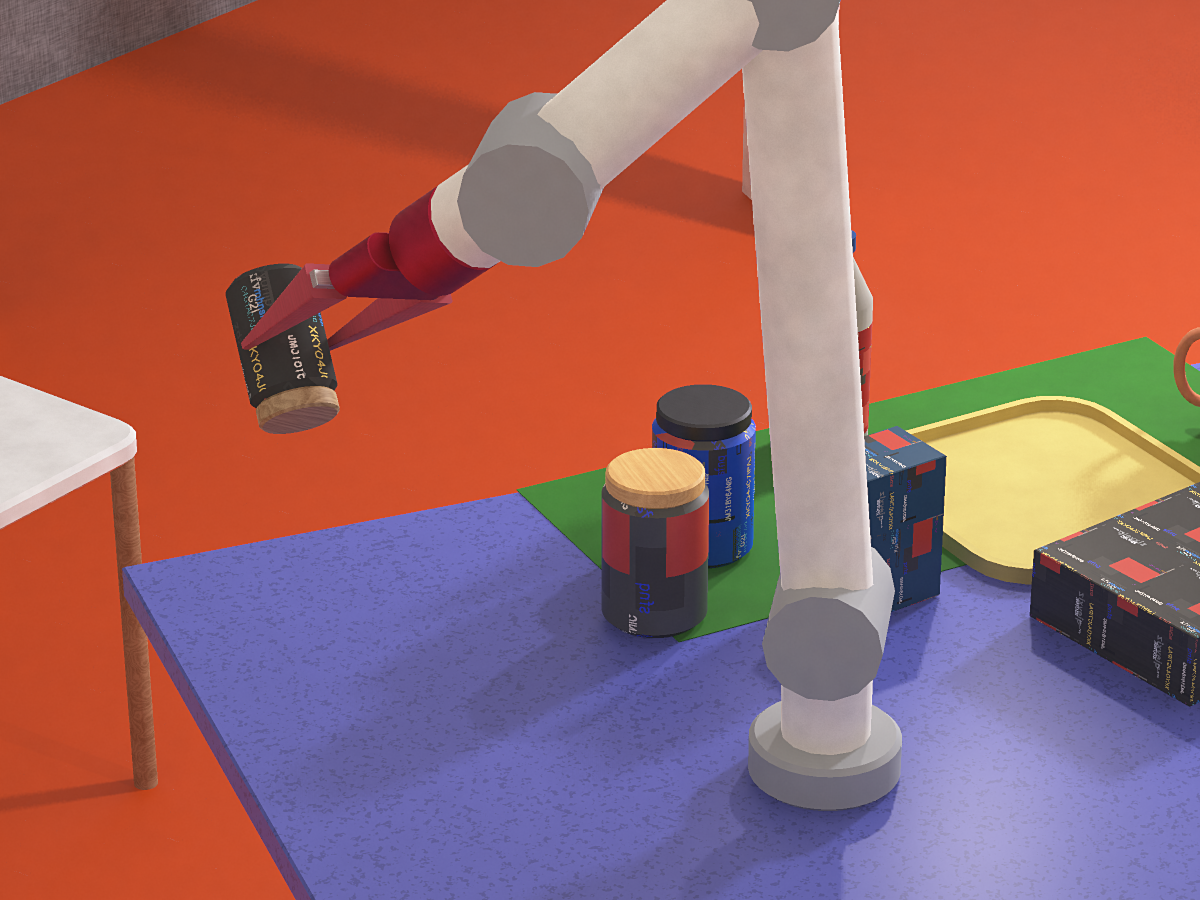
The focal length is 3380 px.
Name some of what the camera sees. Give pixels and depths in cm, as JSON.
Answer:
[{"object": "tray", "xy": [1043, 477], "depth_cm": 283.9}]

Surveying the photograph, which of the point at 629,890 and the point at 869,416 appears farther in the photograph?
the point at 869,416

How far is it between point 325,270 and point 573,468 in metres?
2.431

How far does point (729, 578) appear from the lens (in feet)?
8.834

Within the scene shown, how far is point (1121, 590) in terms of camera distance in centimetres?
255.4

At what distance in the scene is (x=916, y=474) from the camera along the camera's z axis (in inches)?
102.34

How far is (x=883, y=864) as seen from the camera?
233.7 cm

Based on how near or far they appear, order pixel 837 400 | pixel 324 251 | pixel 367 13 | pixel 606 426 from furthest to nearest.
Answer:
pixel 367 13, pixel 324 251, pixel 606 426, pixel 837 400

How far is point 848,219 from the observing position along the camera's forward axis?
223.8 cm

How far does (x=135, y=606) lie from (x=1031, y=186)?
3.109 m

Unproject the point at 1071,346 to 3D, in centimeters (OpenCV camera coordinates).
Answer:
(69.9, -15.3, 501.0)

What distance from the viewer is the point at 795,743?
2.404 metres

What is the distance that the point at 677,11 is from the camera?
7.026 feet

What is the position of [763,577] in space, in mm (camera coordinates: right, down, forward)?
(130, 102, 2694)

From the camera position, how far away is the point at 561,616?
2641 mm

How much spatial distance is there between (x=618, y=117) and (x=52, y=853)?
193.0 centimetres

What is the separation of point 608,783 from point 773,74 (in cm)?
55.6

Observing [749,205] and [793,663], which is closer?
[793,663]
